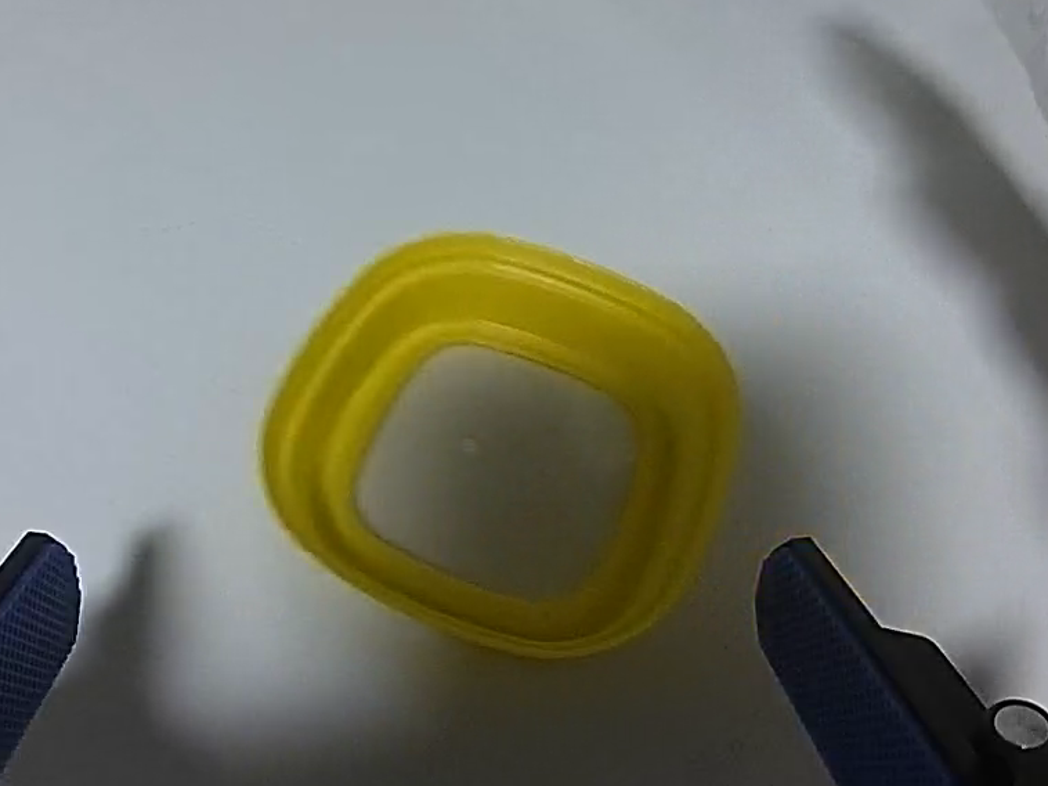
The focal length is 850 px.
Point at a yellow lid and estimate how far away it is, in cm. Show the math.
Position in the image: (575, 318)
Edge pixels: (299, 353), (713, 530)
Size in the image = √((713 - 299)² + (530 - 353)²) = 450 px
Actual size ≈ 7.7 cm
Depth = focal length × actual size / size in the image = 850 × 7.7 / 450 = 14.5 cm
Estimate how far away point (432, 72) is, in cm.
21.9
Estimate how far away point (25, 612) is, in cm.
9.0
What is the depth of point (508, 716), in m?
0.119
